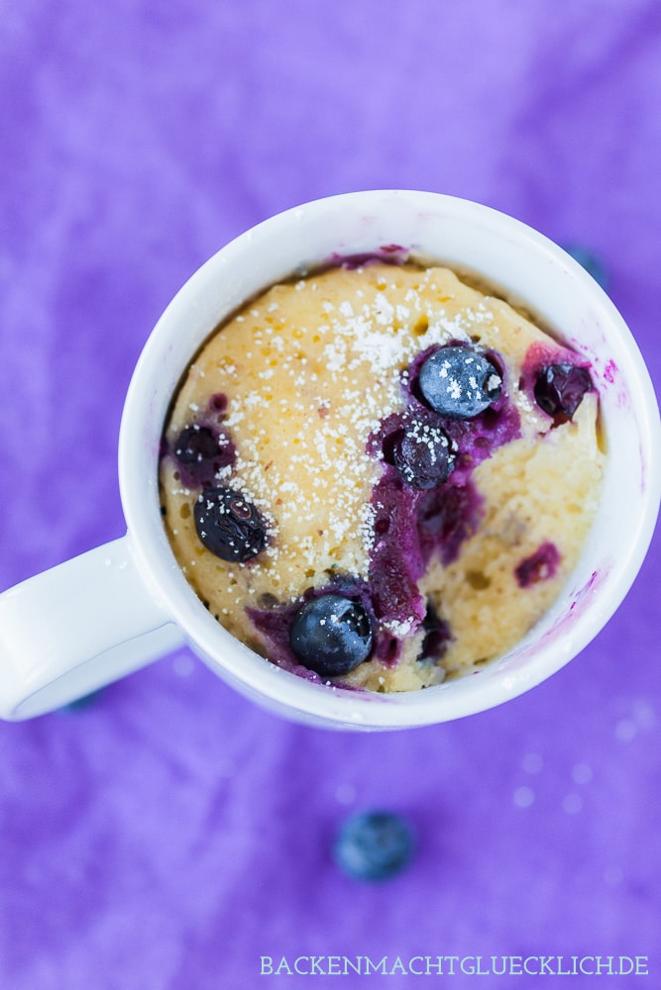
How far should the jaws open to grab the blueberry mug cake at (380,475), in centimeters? 7.4 centimeters
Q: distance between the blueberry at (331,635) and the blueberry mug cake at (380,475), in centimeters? 2.9 centimeters
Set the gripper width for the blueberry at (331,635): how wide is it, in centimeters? 1.4 centimeters
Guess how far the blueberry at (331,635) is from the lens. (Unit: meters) 0.248 meters
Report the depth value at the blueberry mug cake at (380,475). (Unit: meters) 0.257 meters
